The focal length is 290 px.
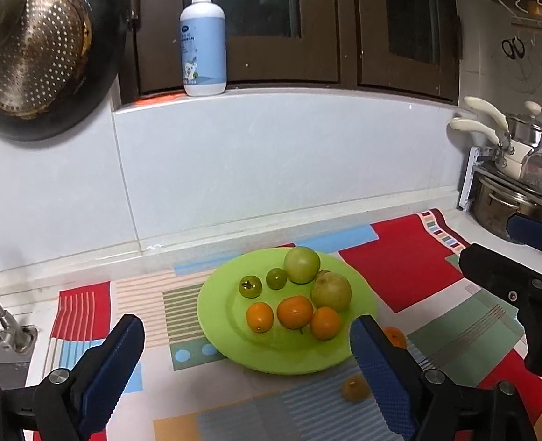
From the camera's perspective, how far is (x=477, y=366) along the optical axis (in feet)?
0.792

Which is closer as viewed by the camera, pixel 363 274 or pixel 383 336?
pixel 383 336

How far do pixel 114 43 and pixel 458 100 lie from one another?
76.6 centimetres

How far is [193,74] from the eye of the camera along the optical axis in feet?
1.075

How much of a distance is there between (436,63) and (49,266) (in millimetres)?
877

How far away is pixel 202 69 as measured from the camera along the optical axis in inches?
12.83

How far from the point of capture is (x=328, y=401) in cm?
23.1

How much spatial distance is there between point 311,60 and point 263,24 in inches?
4.03

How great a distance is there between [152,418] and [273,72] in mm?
490

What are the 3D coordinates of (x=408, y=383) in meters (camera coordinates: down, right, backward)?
(0.046, 0.042, -0.067)

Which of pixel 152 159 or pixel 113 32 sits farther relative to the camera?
pixel 152 159

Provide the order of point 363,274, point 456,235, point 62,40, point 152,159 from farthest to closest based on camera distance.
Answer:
point 456,235
point 363,274
point 152,159
point 62,40

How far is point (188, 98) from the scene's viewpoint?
1.103 ft

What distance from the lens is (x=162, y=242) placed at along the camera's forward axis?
1.308 ft

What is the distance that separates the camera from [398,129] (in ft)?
1.553

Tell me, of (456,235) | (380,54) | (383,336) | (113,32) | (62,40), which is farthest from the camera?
(456,235)

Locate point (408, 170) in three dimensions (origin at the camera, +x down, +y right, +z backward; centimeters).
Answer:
(-10.3, 27.8, -52.6)

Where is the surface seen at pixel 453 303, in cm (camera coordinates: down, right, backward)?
(11.3, 26.4, -33.9)

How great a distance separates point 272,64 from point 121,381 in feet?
1.502

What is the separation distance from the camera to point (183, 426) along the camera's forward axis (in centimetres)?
20.2

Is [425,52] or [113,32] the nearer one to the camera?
[113,32]

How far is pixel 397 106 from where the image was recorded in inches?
17.73

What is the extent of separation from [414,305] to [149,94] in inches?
18.82
